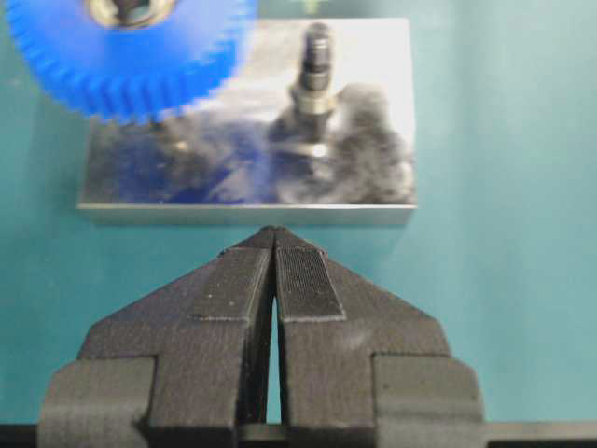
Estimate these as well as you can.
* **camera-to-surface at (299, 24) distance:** 11 inches
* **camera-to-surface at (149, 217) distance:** 11 inches
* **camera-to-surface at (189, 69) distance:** 8 inches
